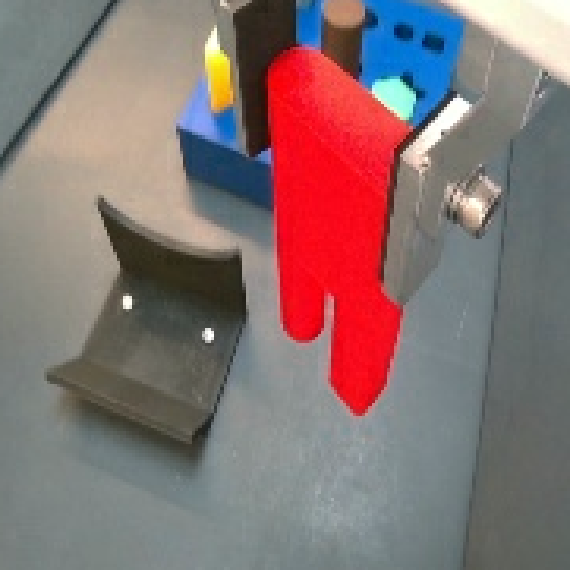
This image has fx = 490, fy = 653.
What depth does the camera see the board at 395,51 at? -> 19.7 in
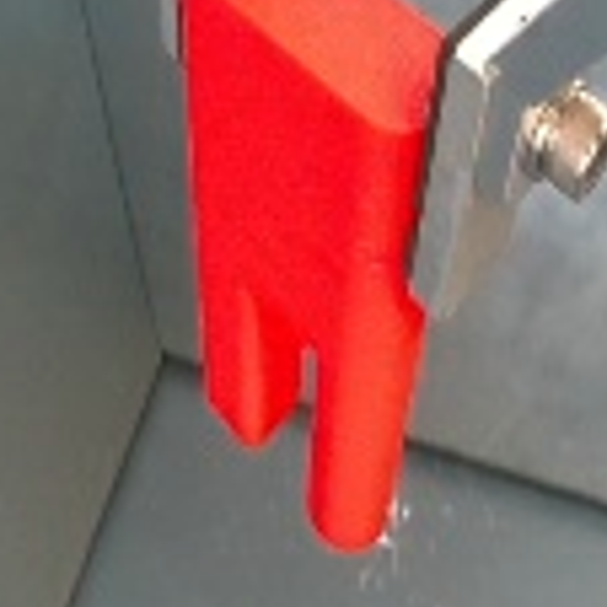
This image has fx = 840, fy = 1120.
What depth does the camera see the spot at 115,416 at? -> 16.3 in
